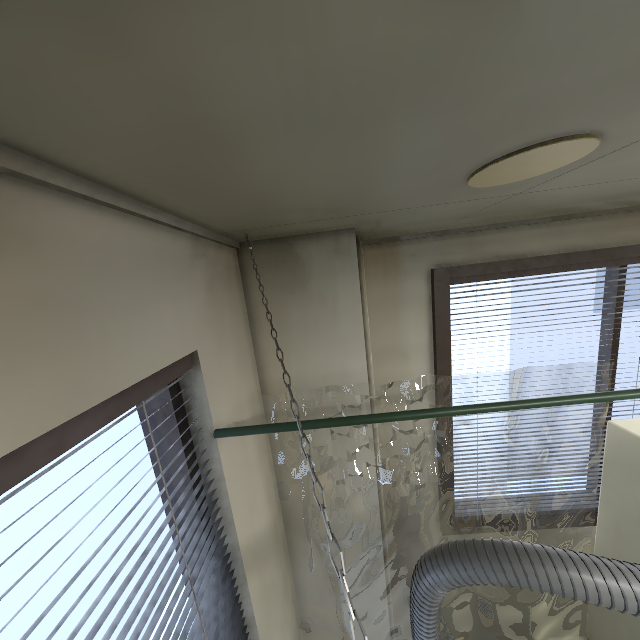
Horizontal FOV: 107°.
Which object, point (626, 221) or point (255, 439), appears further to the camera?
point (626, 221)

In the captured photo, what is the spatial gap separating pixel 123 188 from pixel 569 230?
1427 mm

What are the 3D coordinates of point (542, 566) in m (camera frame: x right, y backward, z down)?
(0.442, -0.465, 0.490)

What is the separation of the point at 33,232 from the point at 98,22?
0.192 metres

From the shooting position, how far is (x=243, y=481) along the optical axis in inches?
22.82

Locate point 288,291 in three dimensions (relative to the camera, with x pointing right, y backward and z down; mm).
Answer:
(-97, -721, -88)

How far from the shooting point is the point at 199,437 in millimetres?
479

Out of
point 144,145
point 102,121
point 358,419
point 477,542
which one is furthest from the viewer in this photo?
point 477,542

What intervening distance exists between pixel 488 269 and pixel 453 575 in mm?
970

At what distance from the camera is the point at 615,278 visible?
1.031m

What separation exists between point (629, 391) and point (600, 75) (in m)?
0.535

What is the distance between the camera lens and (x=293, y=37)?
0.133m

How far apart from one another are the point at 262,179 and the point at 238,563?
30.72 inches

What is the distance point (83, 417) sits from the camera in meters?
0.245

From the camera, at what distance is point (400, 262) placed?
0.986 m

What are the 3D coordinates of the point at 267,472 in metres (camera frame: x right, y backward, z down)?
(-0.170, -0.759, 0.495)

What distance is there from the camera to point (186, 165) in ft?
0.824

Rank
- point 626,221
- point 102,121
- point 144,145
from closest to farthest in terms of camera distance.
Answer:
1. point 102,121
2. point 144,145
3. point 626,221

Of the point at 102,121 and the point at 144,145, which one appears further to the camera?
the point at 144,145

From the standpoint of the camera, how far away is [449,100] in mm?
199

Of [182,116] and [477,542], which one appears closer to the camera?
[182,116]

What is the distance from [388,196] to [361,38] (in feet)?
1.058

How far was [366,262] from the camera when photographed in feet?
3.248
